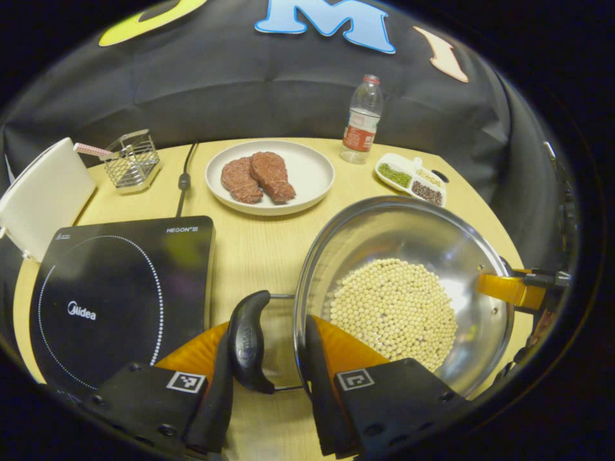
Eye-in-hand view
more remote of the spot at (429, 148) and the spot at (151, 280): The spot at (429, 148)
more remote of the spot at (407, 330) and the spot at (281, 95): The spot at (281, 95)
more remote of the spot at (148, 302) and the spot at (259, 191): The spot at (259, 191)
